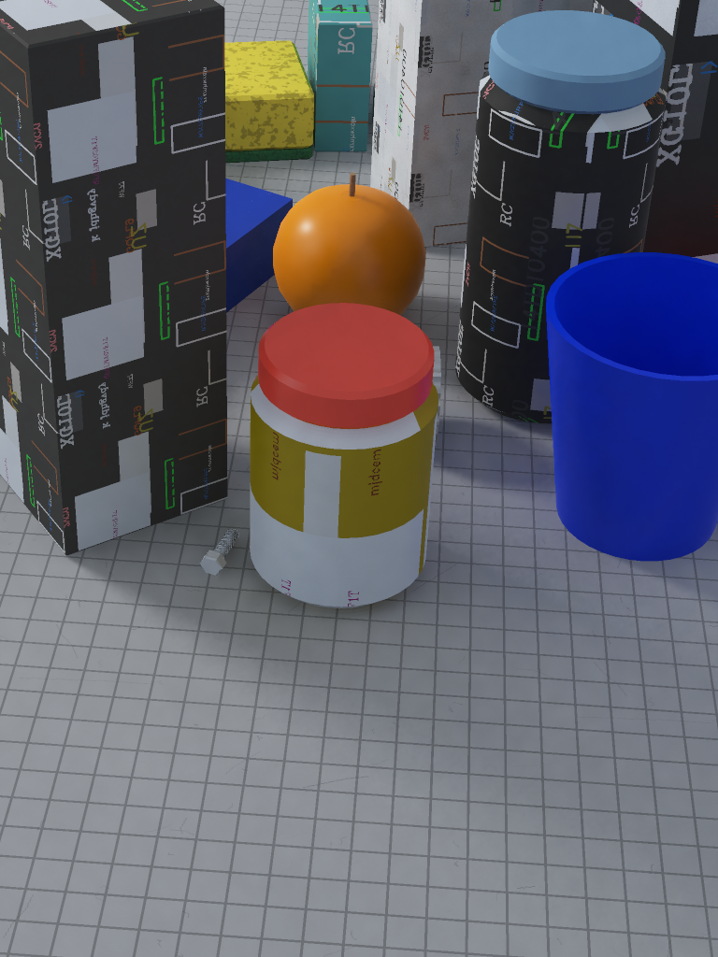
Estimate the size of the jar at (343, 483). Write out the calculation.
Physical size ≈ 10.7 cm
Endpoints: (342, 608), (345, 303)
Size in the image = √((345 − 342)² + (608 − 303)²) = 305 px
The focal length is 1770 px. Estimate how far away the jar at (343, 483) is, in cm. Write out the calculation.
Distance from the camera = focal length × physical size / size in the image = 1770 × 10.7 / 305 = 62.1 cm
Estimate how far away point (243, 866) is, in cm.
53.5
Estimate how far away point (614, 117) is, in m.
0.649
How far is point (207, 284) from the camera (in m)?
0.618
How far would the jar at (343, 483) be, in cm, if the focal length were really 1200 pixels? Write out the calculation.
Distance from the camera = focal length × physical size / size in the image = 1200 × 10.7 / 305 = 42.1 cm
